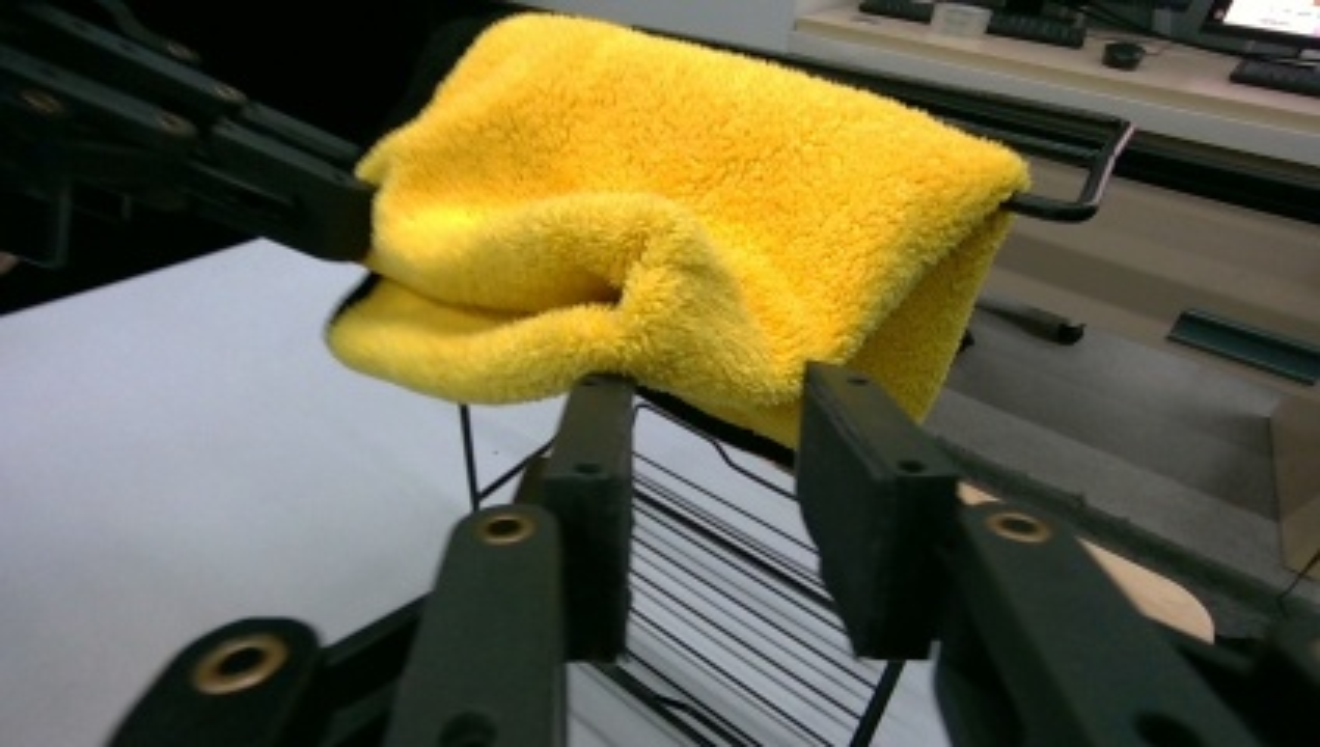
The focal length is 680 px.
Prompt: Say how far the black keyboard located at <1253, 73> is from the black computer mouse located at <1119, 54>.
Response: Between the black keyboard located at <1253, 73> and the black computer mouse located at <1119, 54>, the distance is 207 mm.

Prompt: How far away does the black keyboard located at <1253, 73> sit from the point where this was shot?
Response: The black keyboard located at <1253, 73> is at a depth of 1091 mm.

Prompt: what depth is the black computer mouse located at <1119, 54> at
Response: The estimated depth of the black computer mouse located at <1119, 54> from the camera is 1109 mm.

